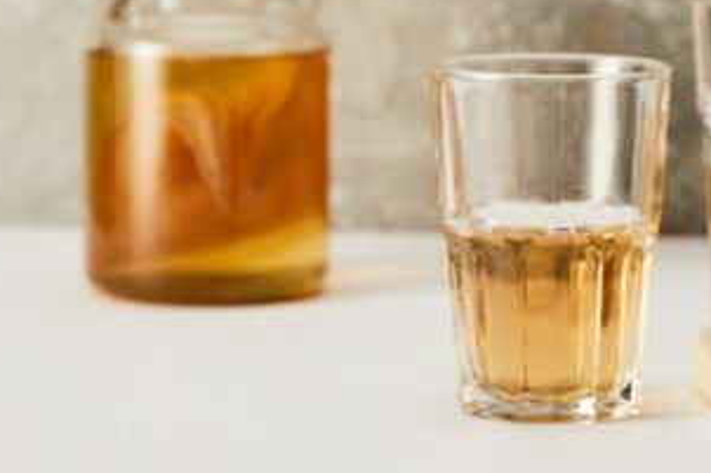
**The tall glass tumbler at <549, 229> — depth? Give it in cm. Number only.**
123.5

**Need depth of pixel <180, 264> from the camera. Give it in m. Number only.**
1.464

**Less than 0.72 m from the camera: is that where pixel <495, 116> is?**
no

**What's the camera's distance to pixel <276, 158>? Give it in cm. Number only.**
147.3

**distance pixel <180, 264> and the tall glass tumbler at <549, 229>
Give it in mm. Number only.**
285

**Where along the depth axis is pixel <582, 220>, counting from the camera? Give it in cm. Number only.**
124.0

